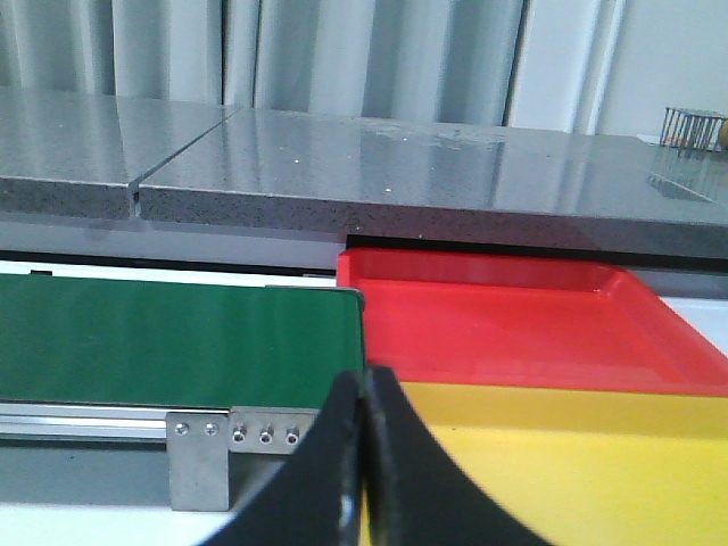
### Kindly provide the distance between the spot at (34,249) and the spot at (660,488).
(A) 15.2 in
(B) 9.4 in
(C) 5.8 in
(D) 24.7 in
(D)

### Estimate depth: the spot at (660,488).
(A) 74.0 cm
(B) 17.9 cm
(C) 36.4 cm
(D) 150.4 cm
(C)

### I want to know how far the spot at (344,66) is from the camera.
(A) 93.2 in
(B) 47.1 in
(B)

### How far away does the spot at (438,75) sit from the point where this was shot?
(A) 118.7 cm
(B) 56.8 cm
(A)

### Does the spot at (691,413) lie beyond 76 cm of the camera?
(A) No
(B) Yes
(A)

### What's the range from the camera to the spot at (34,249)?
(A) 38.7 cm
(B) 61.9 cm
(B)

